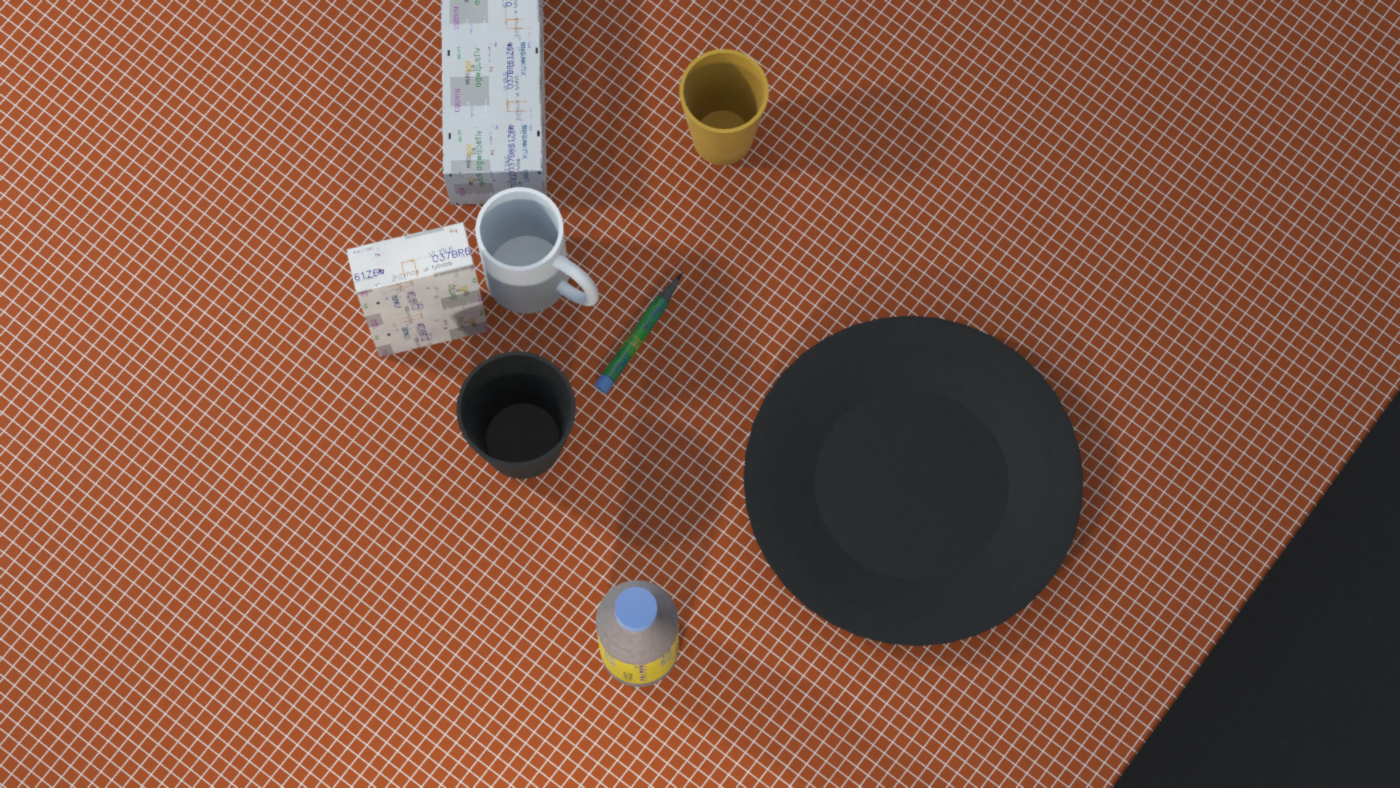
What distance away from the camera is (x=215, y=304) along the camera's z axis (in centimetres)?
236.6

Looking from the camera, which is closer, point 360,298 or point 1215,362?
point 360,298

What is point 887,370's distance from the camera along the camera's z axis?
234.4cm

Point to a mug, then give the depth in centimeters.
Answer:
(528, 253), 237.4 centimeters

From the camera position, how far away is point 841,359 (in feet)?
7.678

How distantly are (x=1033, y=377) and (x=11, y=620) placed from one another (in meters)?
0.803

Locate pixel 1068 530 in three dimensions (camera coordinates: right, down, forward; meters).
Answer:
(0.280, 0.104, 2.300)

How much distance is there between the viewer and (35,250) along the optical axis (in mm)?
2377

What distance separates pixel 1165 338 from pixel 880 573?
0.294 metres

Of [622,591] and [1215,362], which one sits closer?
[622,591]

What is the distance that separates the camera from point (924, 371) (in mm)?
2345

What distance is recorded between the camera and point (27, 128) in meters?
2.404

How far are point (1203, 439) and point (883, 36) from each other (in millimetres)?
413

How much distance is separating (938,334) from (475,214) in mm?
377

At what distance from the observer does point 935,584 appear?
7.555 feet

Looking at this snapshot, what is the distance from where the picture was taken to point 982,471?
2328 millimetres

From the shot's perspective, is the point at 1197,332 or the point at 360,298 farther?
the point at 1197,332

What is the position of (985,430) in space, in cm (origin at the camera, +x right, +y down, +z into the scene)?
(22.1, 2.8, 233.7)

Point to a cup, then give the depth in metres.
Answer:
[723,104], 2.396 metres
